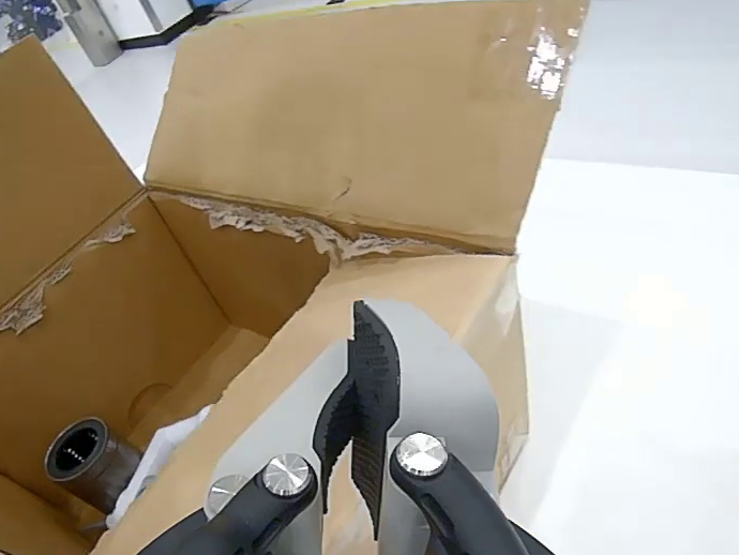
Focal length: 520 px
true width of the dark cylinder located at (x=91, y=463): 6.0 centimeters
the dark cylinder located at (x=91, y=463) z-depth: 34.4 centimeters
